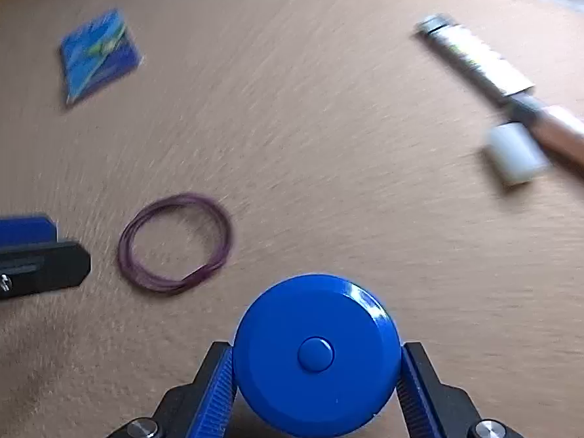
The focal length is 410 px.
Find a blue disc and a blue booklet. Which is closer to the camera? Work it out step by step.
Blue disc: at (314, 347), depth ≈ 11.1 cm
Blue booklet: at (99, 51), depth ≈ 24.9 cm
Depths: 11.1 < 24.9
Closer: blue disc
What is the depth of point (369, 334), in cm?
11.2
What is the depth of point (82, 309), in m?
0.168
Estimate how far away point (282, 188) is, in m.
0.186
